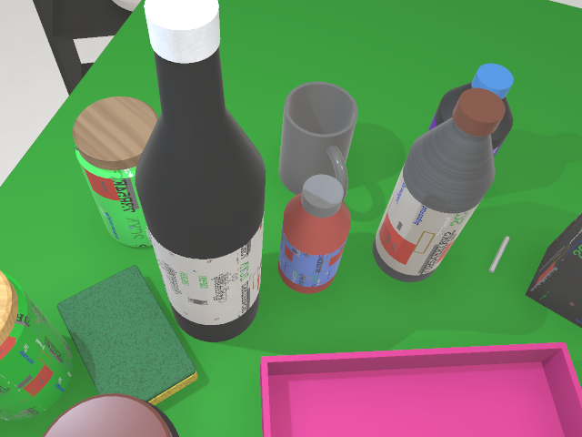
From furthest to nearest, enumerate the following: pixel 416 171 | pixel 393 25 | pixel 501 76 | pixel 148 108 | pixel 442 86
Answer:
1. pixel 393 25
2. pixel 442 86
3. pixel 501 76
4. pixel 148 108
5. pixel 416 171

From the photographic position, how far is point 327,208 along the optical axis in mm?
392

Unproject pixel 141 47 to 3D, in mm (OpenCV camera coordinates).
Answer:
(-174, -198, 638)

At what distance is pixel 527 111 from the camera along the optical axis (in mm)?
627

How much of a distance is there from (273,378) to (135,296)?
0.13 m

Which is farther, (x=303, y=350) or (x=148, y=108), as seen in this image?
(x=303, y=350)

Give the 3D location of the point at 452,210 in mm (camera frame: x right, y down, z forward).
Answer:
(117, -6, 398)

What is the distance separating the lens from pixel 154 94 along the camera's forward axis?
0.60m

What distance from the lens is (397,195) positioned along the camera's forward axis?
0.43 metres

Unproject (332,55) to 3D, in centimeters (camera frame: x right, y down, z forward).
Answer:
(4.9, -19.3, 65.3)

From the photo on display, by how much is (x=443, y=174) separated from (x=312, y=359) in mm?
169

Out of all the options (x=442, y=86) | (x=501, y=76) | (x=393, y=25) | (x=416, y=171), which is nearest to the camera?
(x=416, y=171)

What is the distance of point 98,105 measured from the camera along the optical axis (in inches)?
16.40

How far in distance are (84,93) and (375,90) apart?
323 millimetres

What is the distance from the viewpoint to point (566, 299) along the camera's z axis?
0.47 meters

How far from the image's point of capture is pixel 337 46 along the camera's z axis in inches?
26.06

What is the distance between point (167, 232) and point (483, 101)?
0.21m

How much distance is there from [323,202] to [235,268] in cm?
8.2

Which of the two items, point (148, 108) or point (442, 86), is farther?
point (442, 86)

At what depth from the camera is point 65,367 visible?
416 mm

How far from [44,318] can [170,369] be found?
0.10 m

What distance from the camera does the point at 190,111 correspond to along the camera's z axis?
255mm

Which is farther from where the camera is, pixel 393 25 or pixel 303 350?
pixel 393 25
